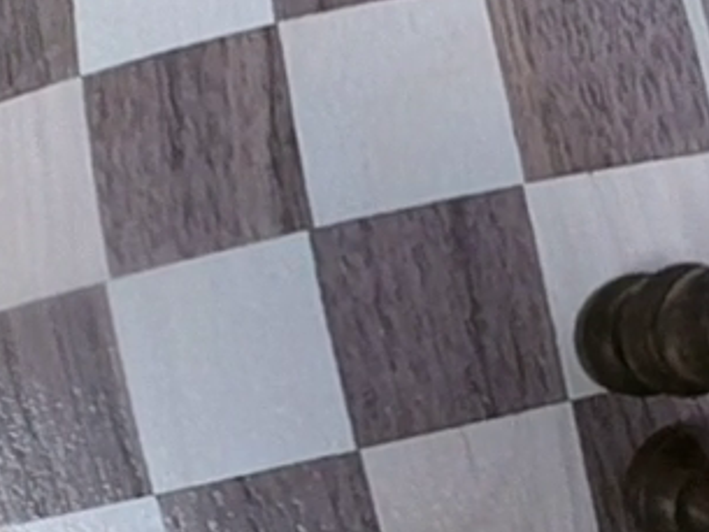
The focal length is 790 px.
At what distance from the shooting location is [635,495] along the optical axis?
9.9 centimetres

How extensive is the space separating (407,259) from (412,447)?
0.025 metres

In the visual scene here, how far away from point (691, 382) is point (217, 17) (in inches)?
3.22

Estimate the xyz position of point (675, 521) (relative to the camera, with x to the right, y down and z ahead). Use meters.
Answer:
(0.040, 0.032, 0.090)

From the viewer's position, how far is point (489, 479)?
10.3 cm

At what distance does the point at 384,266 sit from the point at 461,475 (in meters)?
0.030

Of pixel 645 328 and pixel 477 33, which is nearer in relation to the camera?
pixel 645 328

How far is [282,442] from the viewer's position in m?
0.106

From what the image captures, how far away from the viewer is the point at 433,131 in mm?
108

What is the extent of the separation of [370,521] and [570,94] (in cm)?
6.6

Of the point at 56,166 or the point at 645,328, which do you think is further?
the point at 56,166

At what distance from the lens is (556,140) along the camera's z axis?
0.107m

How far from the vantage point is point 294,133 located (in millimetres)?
109

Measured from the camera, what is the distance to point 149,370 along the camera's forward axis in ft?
0.354

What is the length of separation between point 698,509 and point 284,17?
8.7 centimetres

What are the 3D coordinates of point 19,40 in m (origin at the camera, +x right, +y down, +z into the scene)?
(-0.053, -0.035, 0.113)

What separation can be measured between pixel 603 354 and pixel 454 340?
2.0cm

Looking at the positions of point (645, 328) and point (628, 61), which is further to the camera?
point (628, 61)

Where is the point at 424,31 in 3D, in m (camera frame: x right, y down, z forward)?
(0.009, -0.033, 0.109)

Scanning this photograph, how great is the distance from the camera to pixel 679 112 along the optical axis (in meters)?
0.106

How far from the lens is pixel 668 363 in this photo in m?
0.073
